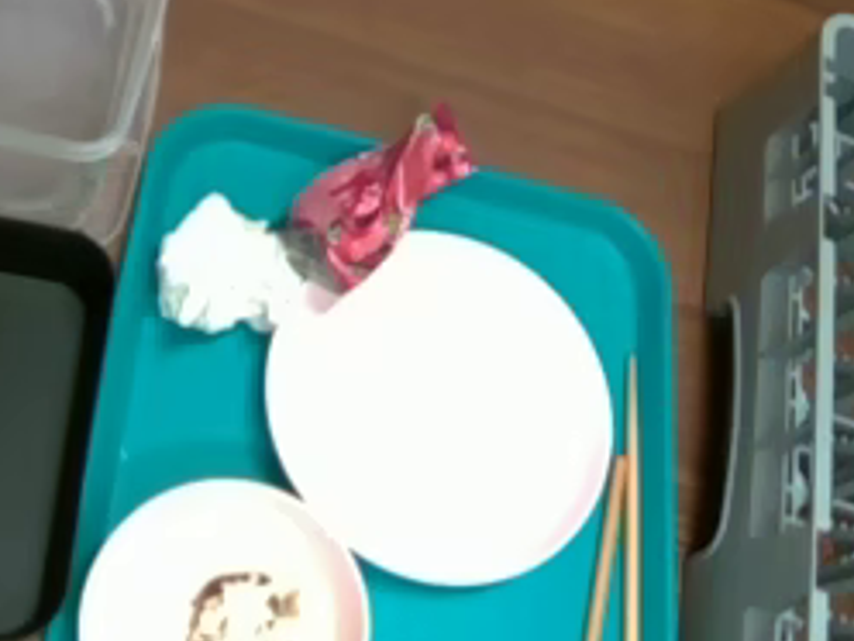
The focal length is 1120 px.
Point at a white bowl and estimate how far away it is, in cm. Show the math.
Pixel: (225, 525)
Edge pixels: (80, 627), (366, 627)
Size in the image = 366 - 80 = 286 px
Physical size ≈ 12.1 cm
Depth = focal length * physical size / size in the image = 1120 * 12.1 / 286 = 47.4 cm
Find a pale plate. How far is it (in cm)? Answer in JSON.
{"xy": [442, 398], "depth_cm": 58.7}
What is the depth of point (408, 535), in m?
0.549
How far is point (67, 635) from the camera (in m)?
0.476
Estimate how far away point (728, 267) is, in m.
0.671
